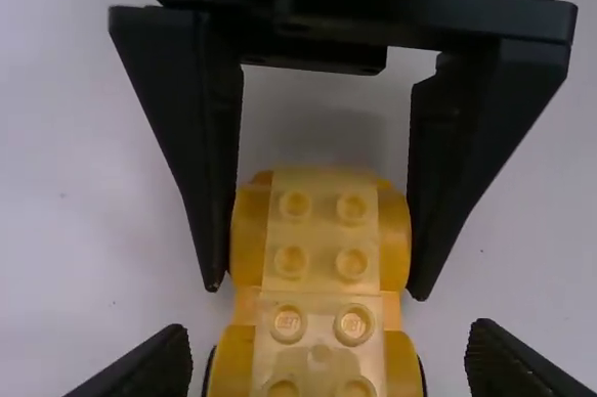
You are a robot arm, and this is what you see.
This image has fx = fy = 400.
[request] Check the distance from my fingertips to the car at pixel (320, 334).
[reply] 0.2 in
